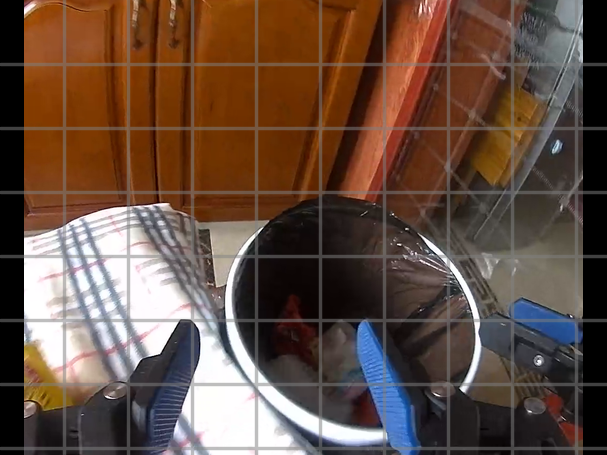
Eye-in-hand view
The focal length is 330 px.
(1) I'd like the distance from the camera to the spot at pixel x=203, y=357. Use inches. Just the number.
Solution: 7.4
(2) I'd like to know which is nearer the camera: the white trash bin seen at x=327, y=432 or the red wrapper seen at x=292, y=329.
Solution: white trash bin
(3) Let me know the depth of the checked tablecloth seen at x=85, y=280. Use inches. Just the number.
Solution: 8.3
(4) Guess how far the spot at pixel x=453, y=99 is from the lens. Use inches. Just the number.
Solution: 21.0
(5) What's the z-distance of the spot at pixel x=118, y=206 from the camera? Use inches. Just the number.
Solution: 29.7
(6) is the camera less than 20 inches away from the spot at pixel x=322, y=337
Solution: yes
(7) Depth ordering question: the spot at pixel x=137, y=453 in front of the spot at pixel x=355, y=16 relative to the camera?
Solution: yes
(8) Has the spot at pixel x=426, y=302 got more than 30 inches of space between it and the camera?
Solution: no
